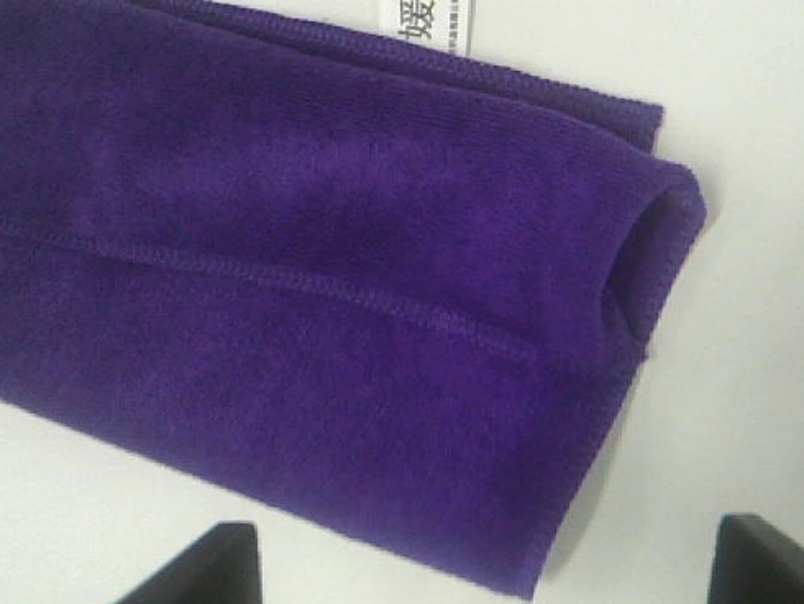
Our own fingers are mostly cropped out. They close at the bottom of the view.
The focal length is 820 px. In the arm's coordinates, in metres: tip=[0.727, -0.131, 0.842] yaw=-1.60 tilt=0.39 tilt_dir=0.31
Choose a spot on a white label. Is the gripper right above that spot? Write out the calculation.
White label: at (435, 32)
Going straight down, the gripper lands at: (521, 485)
Offset right in the picture ≈ -0.025 m
Offset up in the picture ≈ 0.121 m
Picture right, in the arm's axes = (cos(yaw), sin(yaw)) = (cos(-1.60), sin(-1.60)) = (-0.029, -1.000)
Picture up, in the arm's axes = (-sin(yaw), cos(yaw)) = (1.000, -0.029)
Move = offset right × picture right + offset up × picture up = -0.025 × (-0.029, -1.000) + 0.121 × (1.000, -0.029) = (0.122, 0.021) m
Target = tip + move = (0.727, -0.131) + (0.122, 0.021) = (0.849, -0.110) m
Distance to move = √(0.122² + 0.021²) = 0.124 m
Lined up (within 0.02 m)? 0.124 ≥ 0.02, so no
